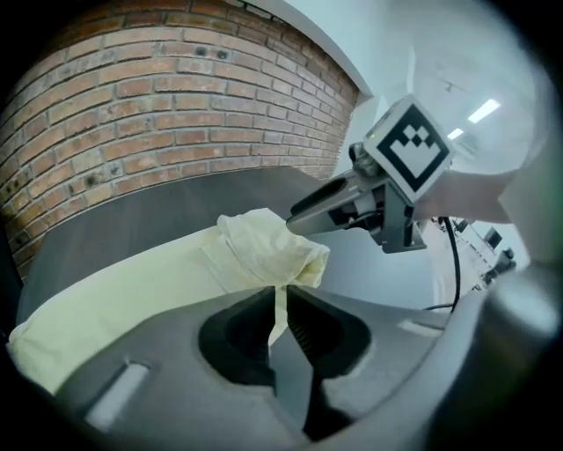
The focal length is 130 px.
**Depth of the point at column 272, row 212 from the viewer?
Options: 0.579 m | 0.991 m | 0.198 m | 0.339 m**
0.339 m

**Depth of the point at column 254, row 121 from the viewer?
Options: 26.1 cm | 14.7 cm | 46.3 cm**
46.3 cm

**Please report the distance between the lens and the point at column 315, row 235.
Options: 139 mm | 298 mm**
298 mm

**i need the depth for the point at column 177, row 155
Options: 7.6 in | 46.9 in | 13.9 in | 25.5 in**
13.9 in

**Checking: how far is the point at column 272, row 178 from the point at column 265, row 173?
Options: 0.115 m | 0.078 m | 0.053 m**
0.053 m

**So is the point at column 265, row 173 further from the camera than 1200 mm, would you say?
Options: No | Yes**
No

